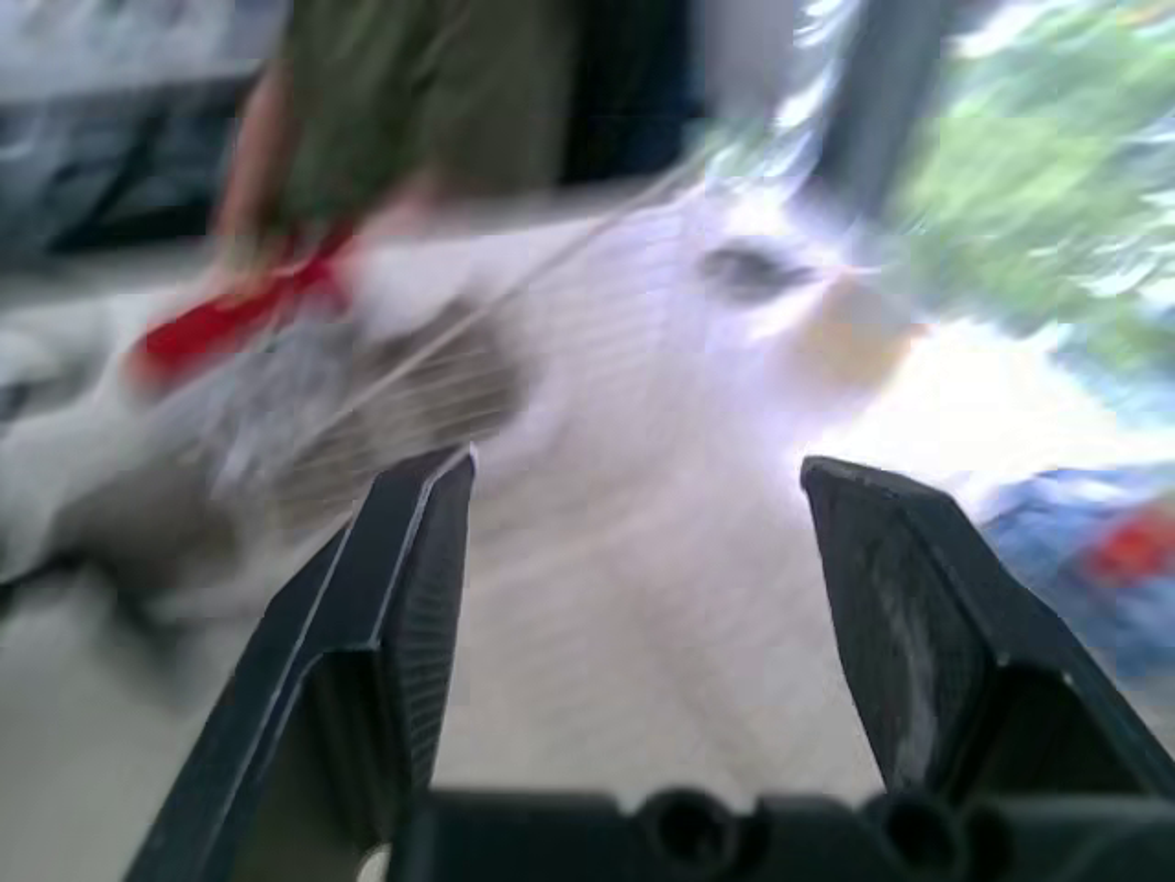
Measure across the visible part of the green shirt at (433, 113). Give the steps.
True size ≈ 33.4 cm
Endpoints: (287, 113), (566, 113)
Size in pixels = 566 - 287 = 279 px
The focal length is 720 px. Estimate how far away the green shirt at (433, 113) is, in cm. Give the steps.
Depth = focal length · true size / size in pixels = 720 · 33.4 / 279 = 86.2 cm
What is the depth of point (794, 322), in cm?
60.6
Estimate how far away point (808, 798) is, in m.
0.06
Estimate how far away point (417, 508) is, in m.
0.07
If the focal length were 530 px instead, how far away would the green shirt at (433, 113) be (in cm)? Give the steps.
Depth = focal length · true size / size in pixels = 530 · 33.4 / 279 = 63.4 cm
